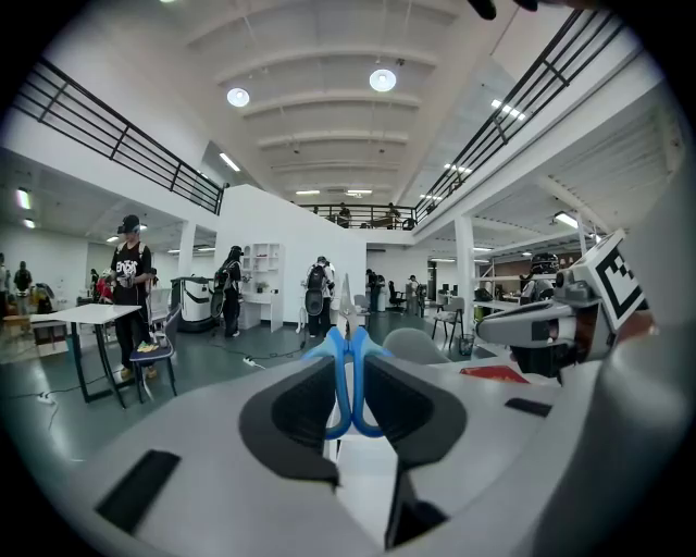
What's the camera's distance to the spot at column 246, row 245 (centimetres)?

335.1 cm.

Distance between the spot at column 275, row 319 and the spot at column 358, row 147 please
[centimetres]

614.5 cm.

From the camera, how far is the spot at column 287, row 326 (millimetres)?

3367 mm.

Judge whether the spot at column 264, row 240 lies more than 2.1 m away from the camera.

Yes.

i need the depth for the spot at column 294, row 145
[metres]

4.771 m.

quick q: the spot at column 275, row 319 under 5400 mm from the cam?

Yes.

